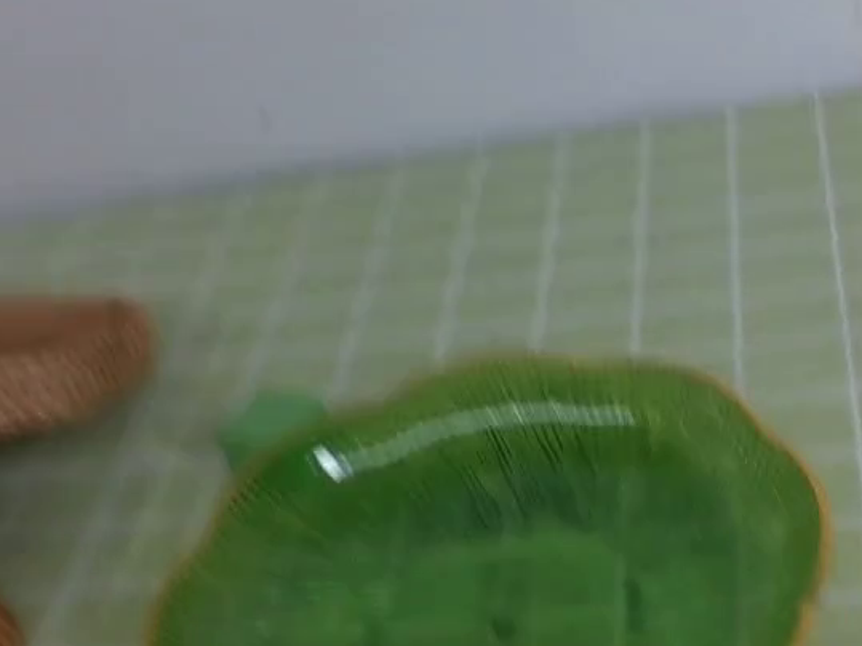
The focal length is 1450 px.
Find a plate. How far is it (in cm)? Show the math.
Position in the image: (488, 606)
Endpoints: (157, 605), (816, 605)
Size in the image = 816 - 157 = 659 px
Real size ~ 24.7 cm
Distance from the camera = focal length * real size / size in the image = 1450 * 24.7 / 659 = 54.3 cm
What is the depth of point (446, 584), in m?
0.59
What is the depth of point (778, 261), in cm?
71.3
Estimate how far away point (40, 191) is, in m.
0.94
